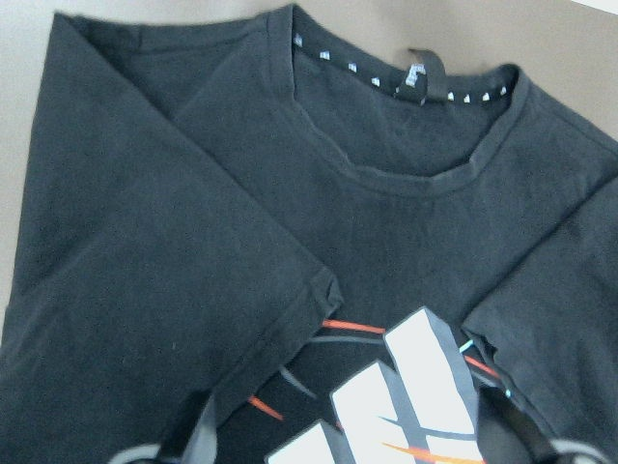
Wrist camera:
### how much deeper in the frame is the spot at [494, 71] than the spot at [195, 333]
11.3 centimetres

### Is the spot at [206, 230] nearer than 40 centimetres to the camera or not?
yes

### In this image, which is closer: the spot at [513, 241] or the spot at [65, 386]?
the spot at [65, 386]

### I'm wondering how far the spot at [206, 230] is from the spot at [494, 71].
27.7 centimetres

### How far away from the viewer does the spot at [397, 78] sit?
35.4 centimetres

